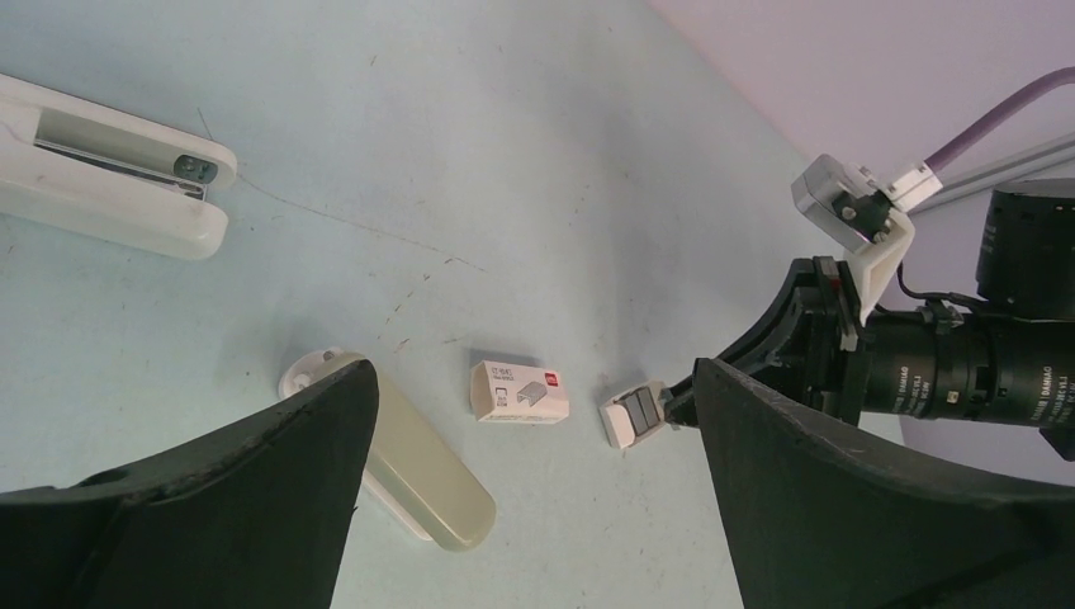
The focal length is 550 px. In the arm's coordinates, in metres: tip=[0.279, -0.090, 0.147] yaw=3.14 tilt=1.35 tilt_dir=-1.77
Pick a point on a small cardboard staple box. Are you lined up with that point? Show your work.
Small cardboard staple box: pixel (516, 392)
Where the gripper would land if lowered straight down: (334, 437)
Offset right in the picture ≈ 0.087 m
Offset up in the picture ≈ 0.030 m
Picture right, in the arm's axes = (cos(yaw), sin(yaw)) = (cos(3.14), sin(3.14)) = (-1.000, 0.002)
Picture up, in the arm's axes = (-sin(yaw), cos(yaw)) = (-0.002, -1.000)
Move = offset right × picture right + offset up × picture up = 0.087 × (-1.000, 0.002) + 0.030 × (-0.002, -1.000) = (-0.087, -0.030) m
New position = tip + move = (0.279, -0.090) + (-0.087, -0.030) = (0.192, -0.120) m
Distance to move = √((-0.087)² + (-0.030)²) = 0.092 m
Lined up (within 0.02 m)? 0.092 ≥ 0.02, so no
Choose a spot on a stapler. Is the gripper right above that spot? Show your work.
Stapler: pixel (105, 174)
Where the gripper would land if lowered straight down: (334, 437)
Offset right in the picture ≈ -0.106 m
Offset up in the picture ≈ 0.077 m
Picture right, in the arm's axes = (cos(yaw), sin(yaw)) = (cos(3.14), sin(3.14)) = (-1.000, 0.002)
Picture up, in the arm's axes = (-sin(yaw), cos(yaw)) = (-0.002, -1.000)
Move = offset right × picture right + offset up × picture up = -0.106 × (-1.000, 0.002) + 0.077 × (-0.002, -1.000) = (0.106, -0.077) m
New position = tip + move = (0.279, -0.090) + (0.106, -0.077) = (0.385, -0.167) m
Distance to move = √(0.106² + (-0.077)²) = 0.131 m
Lined up (within 0.02 m)? 0.131 ≥ 0.02, so no
